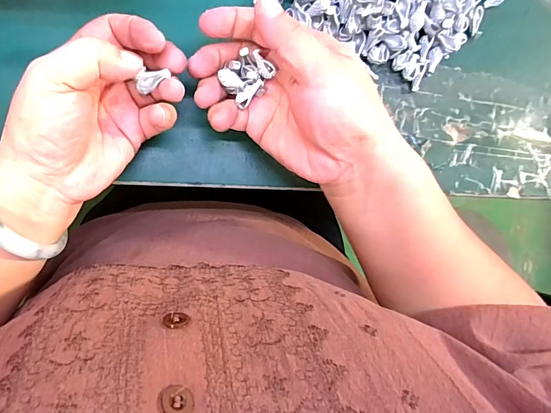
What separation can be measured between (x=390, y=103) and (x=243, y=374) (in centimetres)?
22.8

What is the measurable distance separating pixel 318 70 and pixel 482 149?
186 mm

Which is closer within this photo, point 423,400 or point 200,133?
point 423,400

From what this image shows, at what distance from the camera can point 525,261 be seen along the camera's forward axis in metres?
1.252

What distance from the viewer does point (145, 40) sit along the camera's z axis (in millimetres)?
205

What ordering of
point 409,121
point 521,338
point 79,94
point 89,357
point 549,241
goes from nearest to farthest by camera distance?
point 89,357 < point 79,94 < point 521,338 < point 409,121 < point 549,241

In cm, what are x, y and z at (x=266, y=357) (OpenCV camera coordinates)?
(-0.6, 6.7, 17.1)

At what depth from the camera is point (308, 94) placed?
0.203 meters

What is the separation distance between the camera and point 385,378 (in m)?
0.169

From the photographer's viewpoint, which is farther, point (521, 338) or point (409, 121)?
point (409, 121)

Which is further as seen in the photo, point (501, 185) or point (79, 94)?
point (501, 185)

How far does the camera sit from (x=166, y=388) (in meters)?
0.150

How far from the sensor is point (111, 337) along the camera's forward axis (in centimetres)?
16.3

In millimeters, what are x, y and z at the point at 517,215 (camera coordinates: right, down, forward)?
(686, 23, 1229)

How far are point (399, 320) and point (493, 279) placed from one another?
9.6cm

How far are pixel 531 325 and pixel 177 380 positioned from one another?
210 millimetres

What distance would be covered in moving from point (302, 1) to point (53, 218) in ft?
0.732

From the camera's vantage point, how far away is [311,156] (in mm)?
230

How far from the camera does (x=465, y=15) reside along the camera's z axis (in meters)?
0.308

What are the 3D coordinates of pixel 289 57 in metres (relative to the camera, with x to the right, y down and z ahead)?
(0.006, -0.080, 0.205)

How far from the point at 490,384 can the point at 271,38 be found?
200 millimetres

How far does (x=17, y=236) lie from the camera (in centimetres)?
18.4

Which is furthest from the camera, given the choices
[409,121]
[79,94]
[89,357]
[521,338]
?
[409,121]
